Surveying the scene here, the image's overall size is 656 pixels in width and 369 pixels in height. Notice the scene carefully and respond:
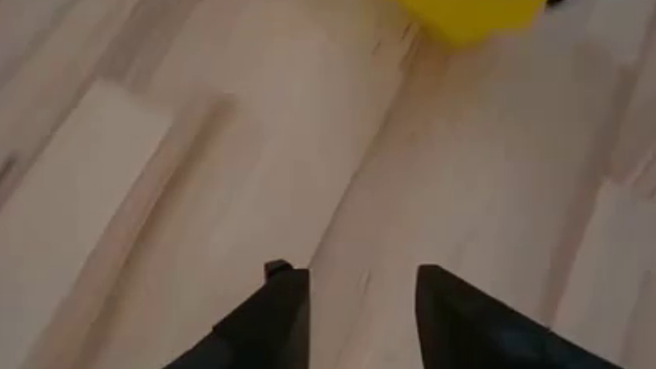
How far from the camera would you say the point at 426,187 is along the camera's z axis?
0.299 meters

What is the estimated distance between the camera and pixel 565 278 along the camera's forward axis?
313 millimetres

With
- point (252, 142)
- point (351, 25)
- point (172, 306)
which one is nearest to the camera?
point (172, 306)

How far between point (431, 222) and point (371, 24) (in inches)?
4.61

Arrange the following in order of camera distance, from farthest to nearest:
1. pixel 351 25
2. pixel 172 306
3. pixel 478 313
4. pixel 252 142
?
pixel 351 25, pixel 252 142, pixel 172 306, pixel 478 313

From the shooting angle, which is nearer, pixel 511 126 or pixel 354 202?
pixel 354 202

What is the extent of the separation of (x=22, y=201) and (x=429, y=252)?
202 mm

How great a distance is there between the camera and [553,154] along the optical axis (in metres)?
0.328

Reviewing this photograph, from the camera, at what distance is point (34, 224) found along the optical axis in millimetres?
240

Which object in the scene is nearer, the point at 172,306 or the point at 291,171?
the point at 172,306

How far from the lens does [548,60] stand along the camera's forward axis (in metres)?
0.341

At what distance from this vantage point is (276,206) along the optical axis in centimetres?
27.3

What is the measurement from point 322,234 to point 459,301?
19.1 centimetres

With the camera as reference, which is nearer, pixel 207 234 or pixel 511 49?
pixel 207 234

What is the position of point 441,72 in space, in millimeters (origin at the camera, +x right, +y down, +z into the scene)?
(66, -65, 317)

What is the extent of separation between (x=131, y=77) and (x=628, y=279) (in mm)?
305

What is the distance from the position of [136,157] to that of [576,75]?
270 millimetres

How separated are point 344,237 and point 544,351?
0.211m

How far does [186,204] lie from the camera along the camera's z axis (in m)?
0.261

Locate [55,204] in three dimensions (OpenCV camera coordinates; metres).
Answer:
(-0.124, 0.009, 0.244)

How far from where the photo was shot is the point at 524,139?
0.324 m

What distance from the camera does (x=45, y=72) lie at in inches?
10.02

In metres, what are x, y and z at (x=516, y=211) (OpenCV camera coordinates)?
(0.109, 0.016, 0.312)
